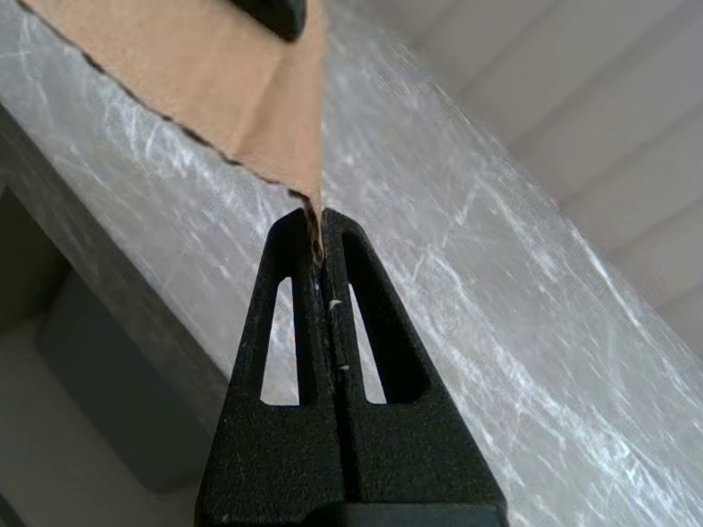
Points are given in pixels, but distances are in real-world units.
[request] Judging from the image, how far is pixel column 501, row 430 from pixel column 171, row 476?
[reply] 36.5 centimeters.
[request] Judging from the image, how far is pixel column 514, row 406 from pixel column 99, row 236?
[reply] 26.4 centimeters.
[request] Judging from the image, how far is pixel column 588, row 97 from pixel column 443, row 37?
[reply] 15.7 centimeters.
